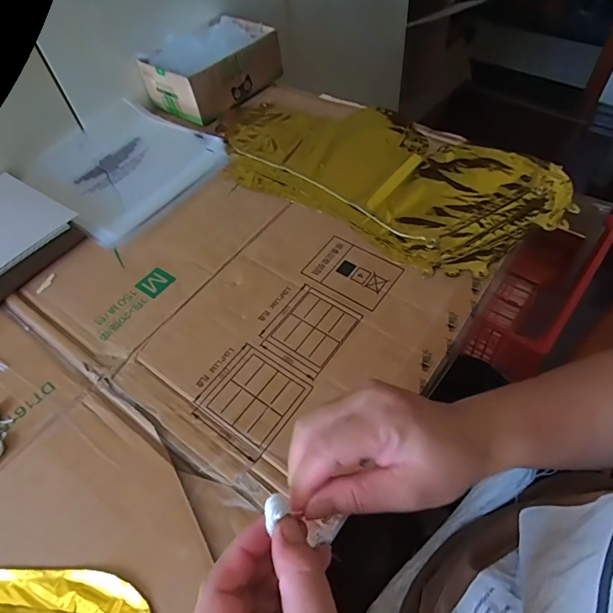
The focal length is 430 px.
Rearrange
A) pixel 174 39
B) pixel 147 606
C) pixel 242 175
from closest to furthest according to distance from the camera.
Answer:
pixel 147 606 < pixel 242 175 < pixel 174 39

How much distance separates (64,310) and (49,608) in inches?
10.87

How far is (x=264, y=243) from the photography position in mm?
489

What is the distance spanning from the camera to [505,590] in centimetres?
33.1

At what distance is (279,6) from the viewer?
2.653 feet

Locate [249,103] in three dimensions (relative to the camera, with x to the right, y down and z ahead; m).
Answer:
(-0.092, -0.325, 0.691)

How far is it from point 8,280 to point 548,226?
1.996ft

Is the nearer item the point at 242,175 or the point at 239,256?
the point at 239,256

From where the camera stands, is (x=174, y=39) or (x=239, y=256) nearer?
(x=239, y=256)

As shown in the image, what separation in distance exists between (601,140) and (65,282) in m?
2.347

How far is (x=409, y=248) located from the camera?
0.475m

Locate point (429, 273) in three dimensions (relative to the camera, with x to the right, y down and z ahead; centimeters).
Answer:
(12.9, -3.4, 45.1)

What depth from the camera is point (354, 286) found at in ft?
1.474

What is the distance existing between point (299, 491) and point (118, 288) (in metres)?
0.342

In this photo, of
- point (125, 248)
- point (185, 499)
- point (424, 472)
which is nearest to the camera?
point (424, 472)

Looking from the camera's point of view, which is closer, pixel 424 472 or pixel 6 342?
pixel 424 472

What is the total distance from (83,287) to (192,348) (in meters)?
0.164

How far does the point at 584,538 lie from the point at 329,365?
221mm

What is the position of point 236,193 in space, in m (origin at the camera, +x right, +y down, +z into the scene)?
(-0.089, -0.145, 0.550)

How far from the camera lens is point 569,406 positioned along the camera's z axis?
0.292 metres

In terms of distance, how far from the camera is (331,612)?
0.609ft

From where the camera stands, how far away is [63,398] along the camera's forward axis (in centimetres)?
40.0

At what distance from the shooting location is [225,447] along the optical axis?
361 mm
